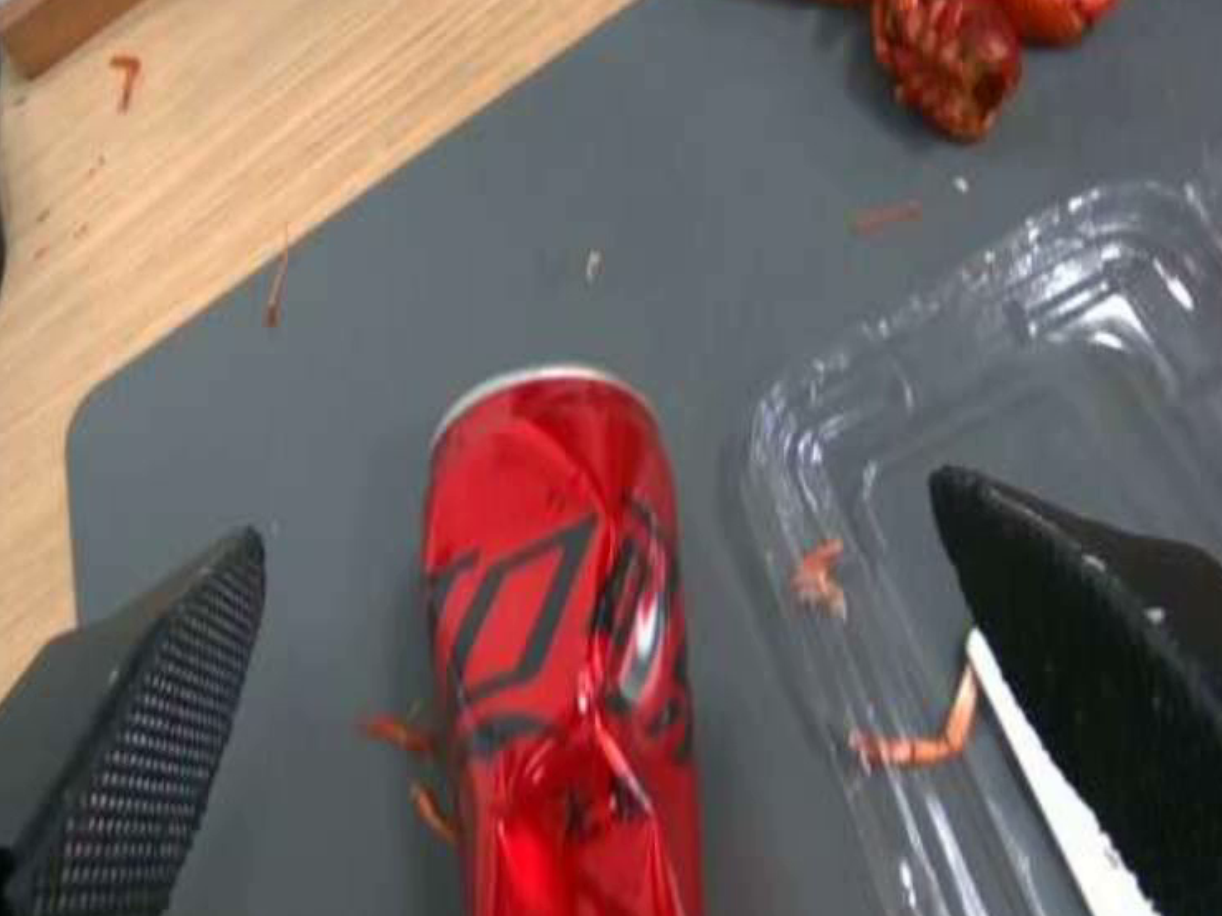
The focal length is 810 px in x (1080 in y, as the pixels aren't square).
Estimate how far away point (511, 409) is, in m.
0.180
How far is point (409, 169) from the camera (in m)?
0.297
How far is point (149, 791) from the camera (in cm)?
8.7
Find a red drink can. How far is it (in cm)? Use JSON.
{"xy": [556, 614], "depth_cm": 15.7}
